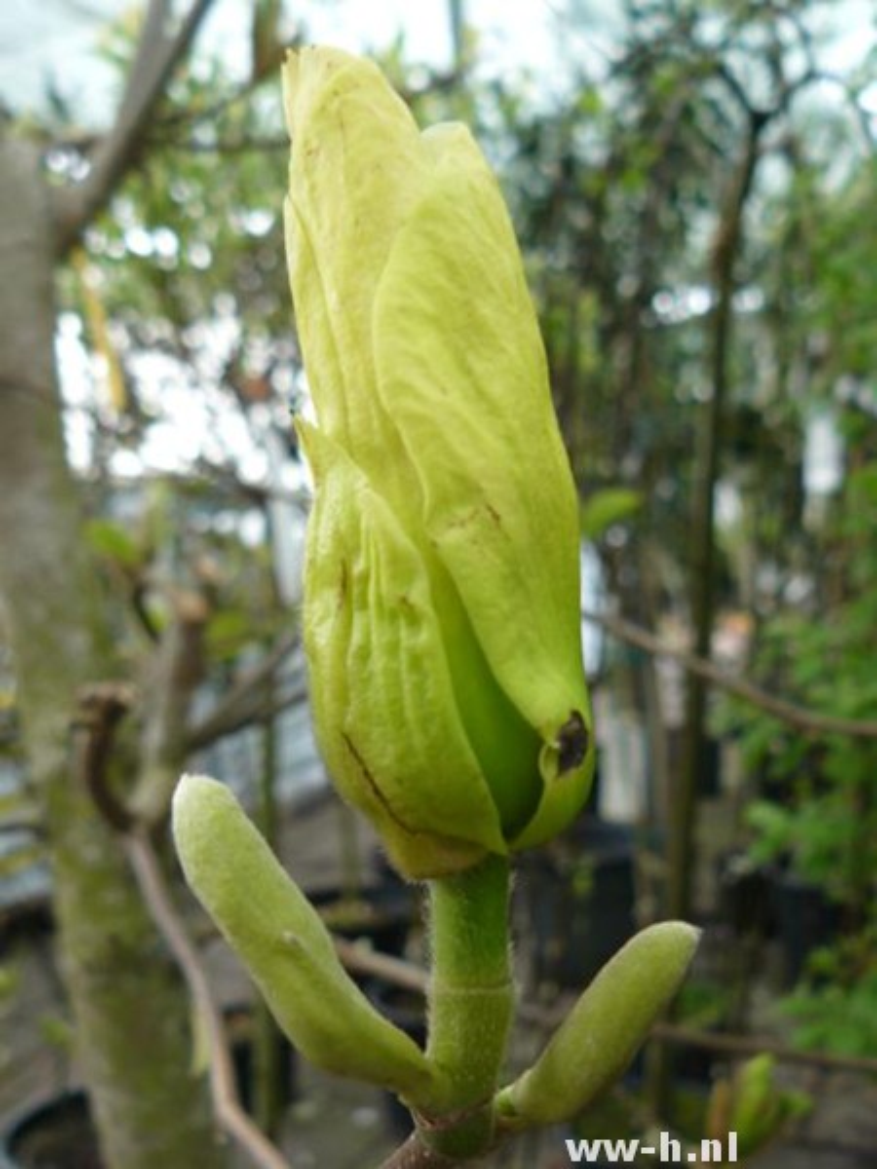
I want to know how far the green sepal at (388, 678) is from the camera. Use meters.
0.180 m
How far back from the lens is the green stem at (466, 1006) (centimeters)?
18.8 cm
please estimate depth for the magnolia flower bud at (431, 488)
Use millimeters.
180 mm
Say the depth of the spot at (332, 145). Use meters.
0.182 m
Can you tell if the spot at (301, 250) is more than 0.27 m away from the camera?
nope
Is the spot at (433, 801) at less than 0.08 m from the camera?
nope
